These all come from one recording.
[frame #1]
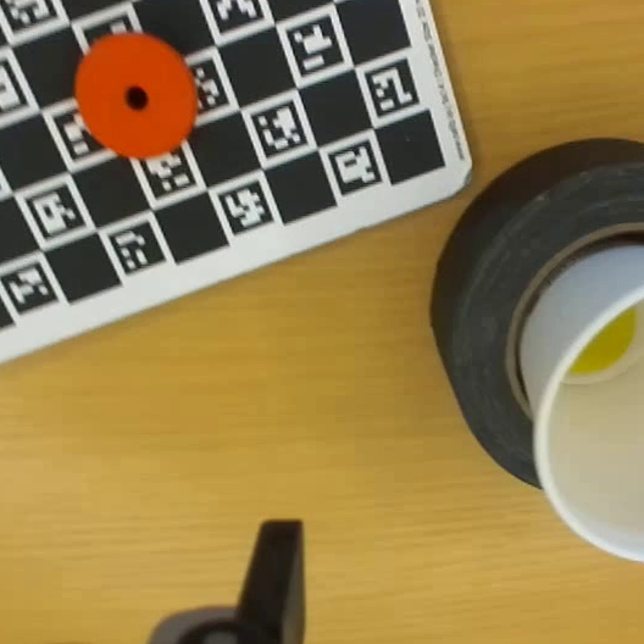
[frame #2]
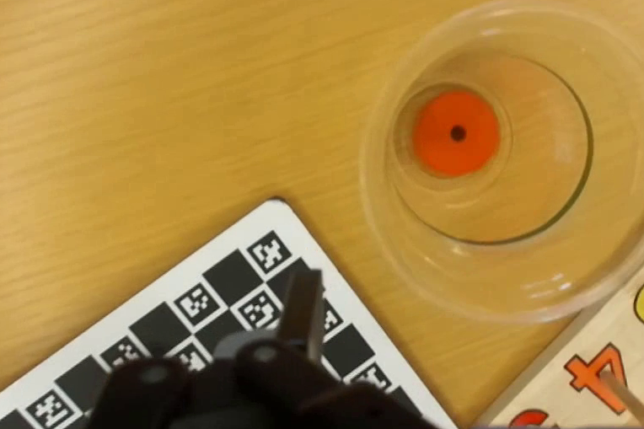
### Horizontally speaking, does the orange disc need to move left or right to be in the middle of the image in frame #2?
left

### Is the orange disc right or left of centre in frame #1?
left

